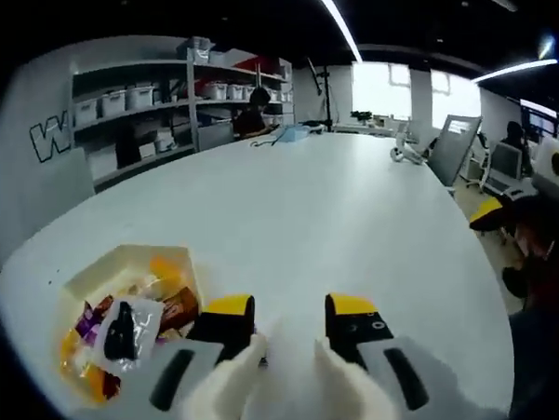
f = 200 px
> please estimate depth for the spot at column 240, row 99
Its depth is about 267.6 cm.
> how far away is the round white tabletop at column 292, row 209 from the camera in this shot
Somewhere near 32.6 cm.
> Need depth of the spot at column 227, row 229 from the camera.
Around 28.3 cm.
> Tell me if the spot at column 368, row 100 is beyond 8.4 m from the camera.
no
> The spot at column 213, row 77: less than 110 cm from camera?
no
